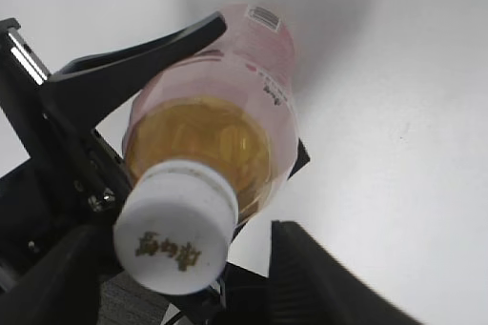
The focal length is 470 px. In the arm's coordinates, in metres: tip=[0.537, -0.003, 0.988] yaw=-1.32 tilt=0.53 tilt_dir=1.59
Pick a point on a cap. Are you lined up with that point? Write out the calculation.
Cap: pixel (171, 229)
Going straight down, the gripper lands at: (184, 255)
Error right in the picture ≈ 0.004 m
Error up in the picture ≈ 0.015 m
Picture right, in the arm's axes = (cos(yaw), sin(yaw)) = (cos(-1.32), sin(-1.32)) = (0.248, -0.969)
Picture up, in the arm's axes = (-sin(yaw), cos(yaw)) = (0.969, 0.248)
Move = error right × picture right + error up × picture up = 0.004 × (0.248, -0.969) + 0.015 × (0.969, 0.248) = (0.016, 0.000) m
New position = tip + move = (0.537, -0.003) + (0.016, 0.000) = (0.553, -0.003) m
Distance to move = √(0.016² + 0.000²) = 0.016 m
Lined up (within 0.02 m)? 0.016 < 0.02, so yes
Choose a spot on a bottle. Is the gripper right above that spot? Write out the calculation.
Bottle: pixel (216, 128)
Going straight down, the gripper lands at: (184, 255)
Error right in the picture ≈ -0.001 m
Error up in the picture ≈ 0.029 m
Picture right, in the arm's axes = (cos(yaw), sin(yaw)) = (cos(-1.32), sin(-1.32)) = (0.248, -0.969)
Picture up, in the arm's axes = (-sin(yaw), cos(yaw)) = (0.969, 0.248)
Move = error right × picture right + error up × picture up = -0.001 × (0.248, -0.969) + 0.029 × (0.969, 0.248) = (0.028, 0.008) m
New position = tip + move = (0.537, -0.003) + (0.028, 0.008) = (0.565, 0.005) m
Distance to move = √(0.028² + 0.008²) = 0.029 m
Lined up (within 0.02 m)? 0.029 ≥ 0.02, so no
